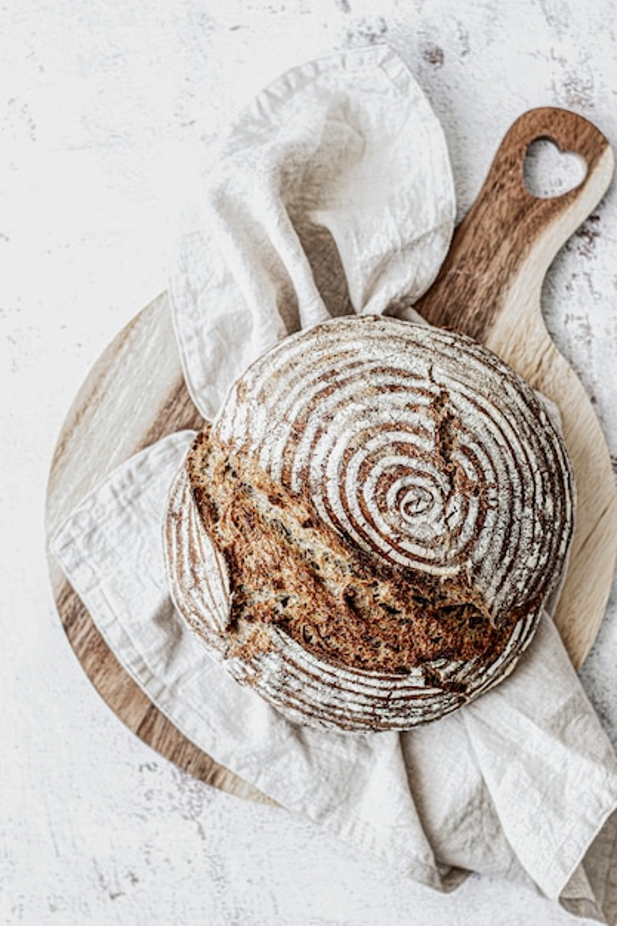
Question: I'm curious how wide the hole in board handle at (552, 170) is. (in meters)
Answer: approximately 0.036 m

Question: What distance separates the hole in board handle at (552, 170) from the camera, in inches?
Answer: approximately 36.7 in

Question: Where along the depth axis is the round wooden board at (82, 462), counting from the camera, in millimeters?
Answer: approximately 916 mm

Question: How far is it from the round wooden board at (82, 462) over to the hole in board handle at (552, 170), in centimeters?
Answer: approximately 31.1 cm

